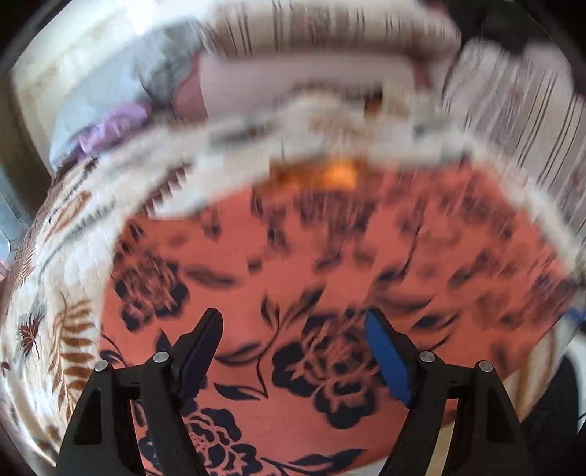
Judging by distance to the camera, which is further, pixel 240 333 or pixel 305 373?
pixel 240 333

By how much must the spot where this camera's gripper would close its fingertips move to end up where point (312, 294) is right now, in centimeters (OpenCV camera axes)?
(1.4, -0.6, 1.7)

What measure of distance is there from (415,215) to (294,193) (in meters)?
0.12

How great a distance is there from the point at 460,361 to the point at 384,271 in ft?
0.29

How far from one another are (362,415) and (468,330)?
9.1 cm

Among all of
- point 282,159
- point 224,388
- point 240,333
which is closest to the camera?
point 224,388

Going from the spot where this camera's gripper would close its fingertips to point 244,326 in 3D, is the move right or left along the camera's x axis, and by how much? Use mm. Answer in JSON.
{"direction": "left", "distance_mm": 30}

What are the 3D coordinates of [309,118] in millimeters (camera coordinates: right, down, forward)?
(36, -276, 406)

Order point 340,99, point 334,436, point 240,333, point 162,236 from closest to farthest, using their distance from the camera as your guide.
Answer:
point 334,436
point 240,333
point 162,236
point 340,99

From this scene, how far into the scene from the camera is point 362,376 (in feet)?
0.35

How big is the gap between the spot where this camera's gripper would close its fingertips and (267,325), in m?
0.02

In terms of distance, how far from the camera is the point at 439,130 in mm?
379

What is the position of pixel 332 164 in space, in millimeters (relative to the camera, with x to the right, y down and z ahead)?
(51, -109, 264)

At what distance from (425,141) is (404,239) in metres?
0.31

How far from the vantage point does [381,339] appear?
8.7 centimetres

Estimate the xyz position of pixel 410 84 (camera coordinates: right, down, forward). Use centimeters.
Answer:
(35.8, -50.7, 46.9)

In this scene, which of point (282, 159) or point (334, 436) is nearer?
point (334, 436)

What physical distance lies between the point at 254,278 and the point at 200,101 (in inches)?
21.14

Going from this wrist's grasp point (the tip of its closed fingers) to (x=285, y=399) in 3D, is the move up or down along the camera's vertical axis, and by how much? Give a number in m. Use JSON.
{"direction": "down", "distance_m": 0.046}

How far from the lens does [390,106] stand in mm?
451

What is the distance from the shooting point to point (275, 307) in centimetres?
14.4

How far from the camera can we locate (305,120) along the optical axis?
398mm

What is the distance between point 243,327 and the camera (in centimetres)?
13.7

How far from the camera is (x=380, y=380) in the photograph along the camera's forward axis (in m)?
0.10

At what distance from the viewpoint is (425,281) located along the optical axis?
14.2cm

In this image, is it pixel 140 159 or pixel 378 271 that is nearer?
pixel 378 271

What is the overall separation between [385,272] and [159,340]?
0.559 feet
